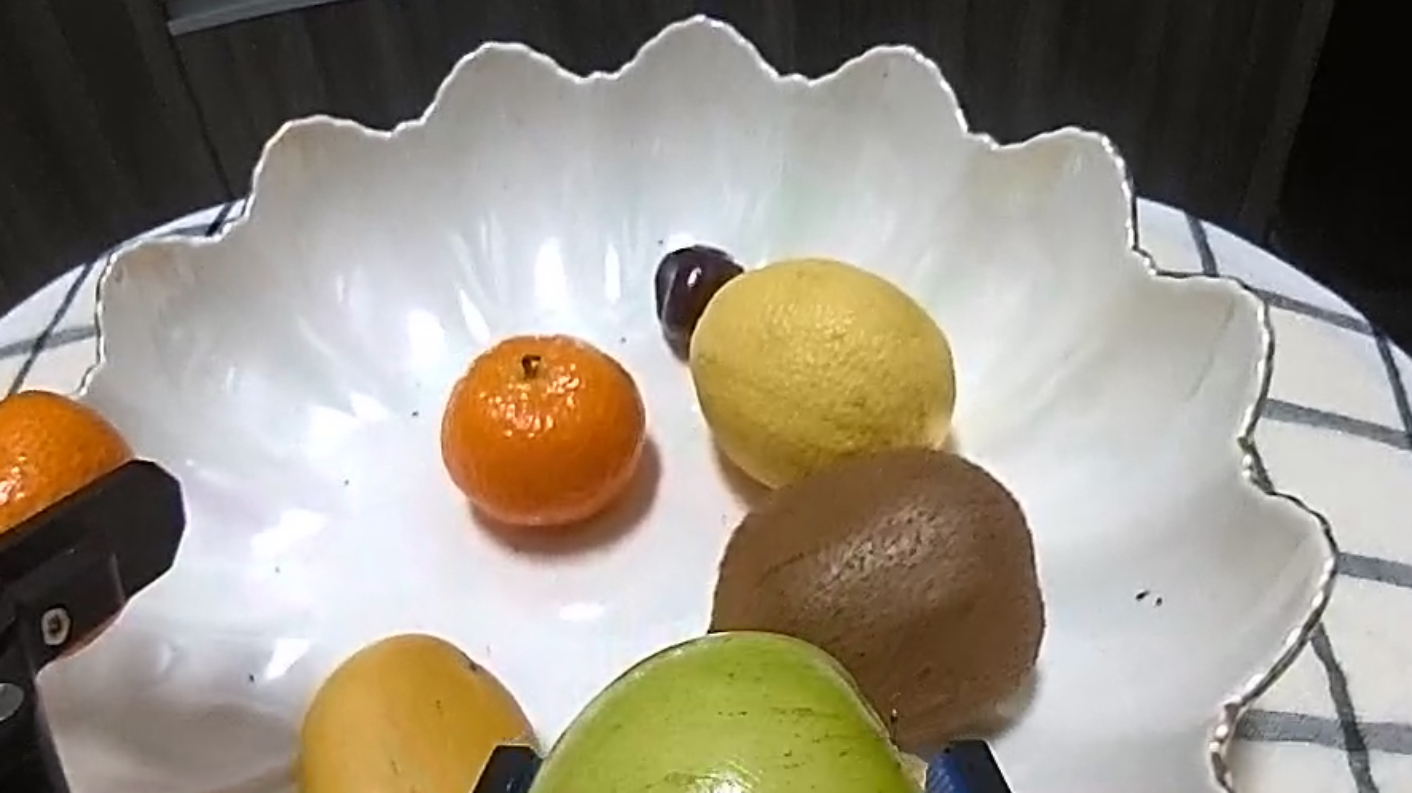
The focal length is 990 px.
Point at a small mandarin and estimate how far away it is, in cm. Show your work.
Location: (542, 432)
Edge pixels: (440, 435), (649, 435)
Apparent size = 649 - 440 = 209 px
True size ~ 4.8 cm
Depth = focal length * true size / apparent size = 990 * 4.8 / 209 = 22.7 cm
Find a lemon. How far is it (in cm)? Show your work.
Location: (819, 370)
Edge pixels: (697, 395), (945, 333)
Apparent size = sqrt((945 - 697)**2 + (395 - 333)**2) = 256 px
True size ~ 5.6 cm
Depth = focal length * true size / apparent size = 990 * 5.6 / 256 = 21.7 cm
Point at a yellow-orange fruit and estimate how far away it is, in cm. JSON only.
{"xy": [386, 765], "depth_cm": 16.1}
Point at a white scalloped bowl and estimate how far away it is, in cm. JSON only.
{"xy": [341, 244], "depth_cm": 26.1}
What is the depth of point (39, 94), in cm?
72.7
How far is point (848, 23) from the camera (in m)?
0.713
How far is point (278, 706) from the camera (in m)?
0.209
